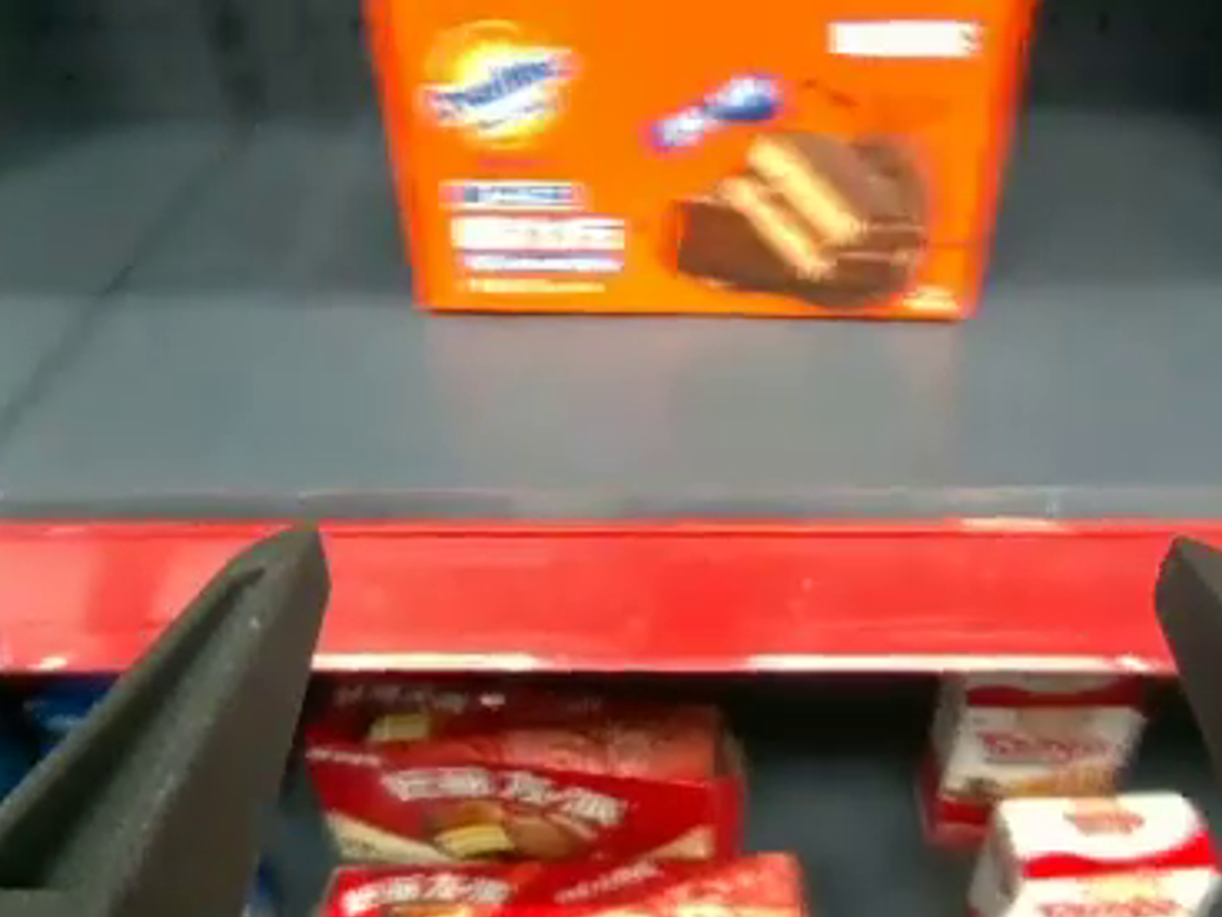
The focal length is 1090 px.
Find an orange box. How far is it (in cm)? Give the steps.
Pixel: (695, 151)
Opposite edges: (393, 161), (1001, 161)
Span in the image = 1001 - 393 = 608 px
Physical span ~ 18.2 cm
Distance = focal length * physical span / span in the image = 1090 * 18.2 / 608 = 32.6 cm
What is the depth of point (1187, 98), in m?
0.49
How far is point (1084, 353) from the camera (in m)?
0.33
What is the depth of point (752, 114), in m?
0.32
